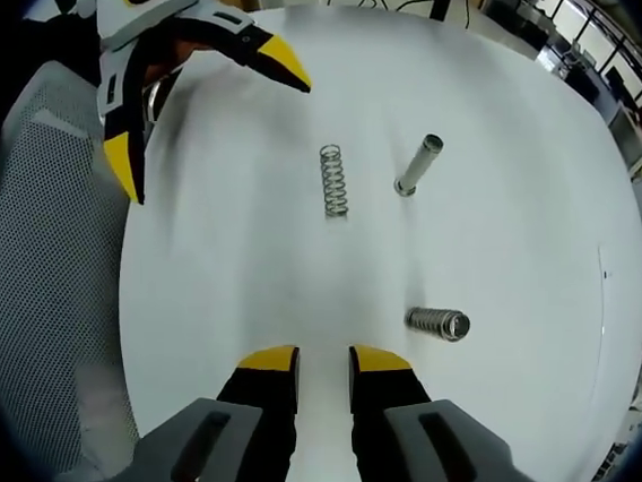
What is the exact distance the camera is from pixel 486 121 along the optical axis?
0.628 ft

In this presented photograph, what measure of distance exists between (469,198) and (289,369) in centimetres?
17.8

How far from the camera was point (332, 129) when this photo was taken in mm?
181

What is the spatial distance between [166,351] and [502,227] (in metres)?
0.283

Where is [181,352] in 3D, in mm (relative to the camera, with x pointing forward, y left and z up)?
(137, 99, -80)

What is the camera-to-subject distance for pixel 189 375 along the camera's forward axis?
132mm

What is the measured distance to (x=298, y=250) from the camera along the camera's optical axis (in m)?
0.156

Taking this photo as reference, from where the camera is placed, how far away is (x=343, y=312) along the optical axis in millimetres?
146

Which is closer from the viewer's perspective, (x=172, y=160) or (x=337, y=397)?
(x=337, y=397)

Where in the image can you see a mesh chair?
(46, 259)

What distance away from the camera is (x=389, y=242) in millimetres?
157

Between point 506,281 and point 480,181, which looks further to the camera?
point 480,181

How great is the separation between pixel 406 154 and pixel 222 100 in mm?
181

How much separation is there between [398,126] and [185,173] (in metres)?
0.185

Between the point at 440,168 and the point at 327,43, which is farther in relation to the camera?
the point at 327,43

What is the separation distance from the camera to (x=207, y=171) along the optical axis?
17.2 centimetres

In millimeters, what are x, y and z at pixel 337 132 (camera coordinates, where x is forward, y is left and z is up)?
(180, -14, 87)

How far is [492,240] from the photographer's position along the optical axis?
157mm
